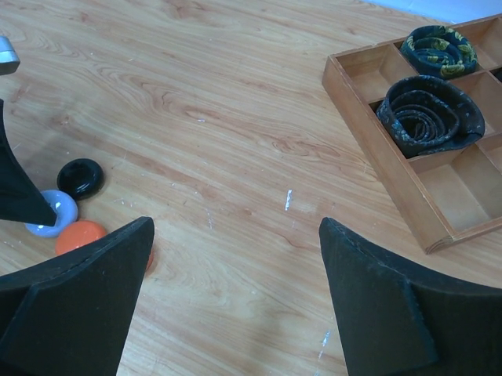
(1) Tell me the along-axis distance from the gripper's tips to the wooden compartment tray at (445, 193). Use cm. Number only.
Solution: 13.2
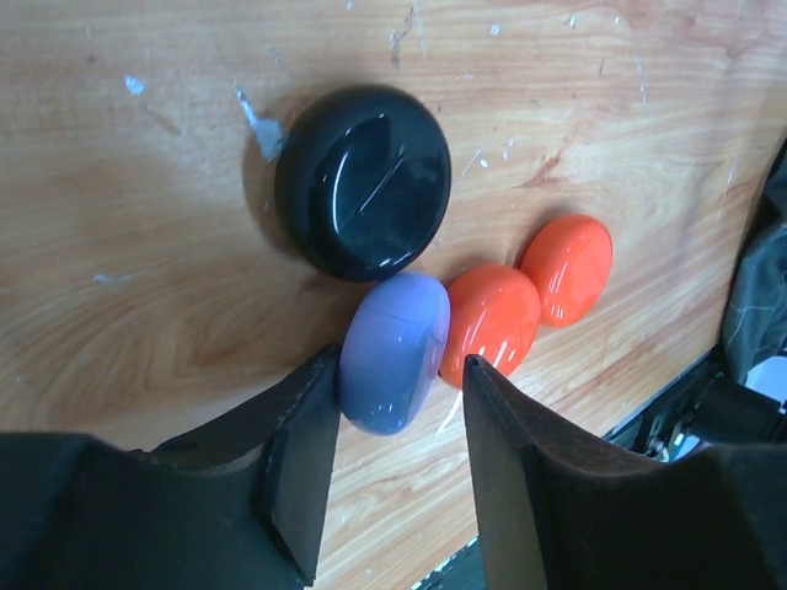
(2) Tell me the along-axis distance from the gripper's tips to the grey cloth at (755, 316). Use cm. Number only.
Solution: 19.1
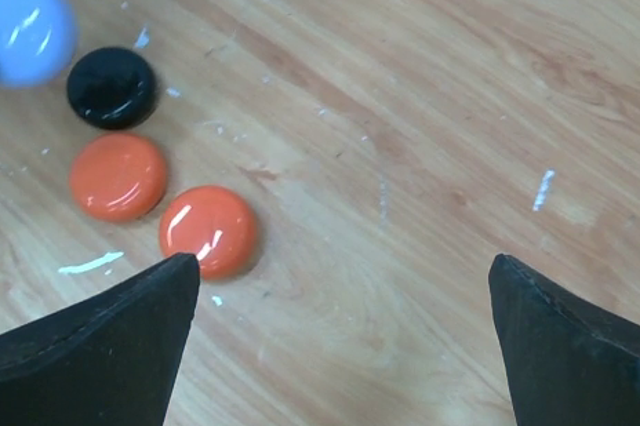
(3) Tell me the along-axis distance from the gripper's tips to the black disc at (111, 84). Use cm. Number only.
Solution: 15.6
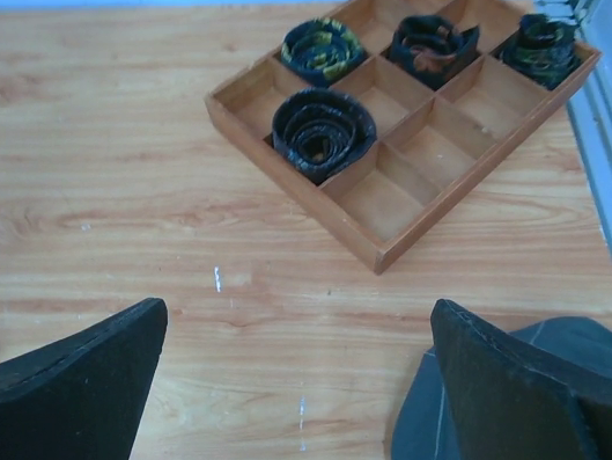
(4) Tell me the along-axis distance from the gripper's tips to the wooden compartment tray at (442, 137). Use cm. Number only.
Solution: 32.7
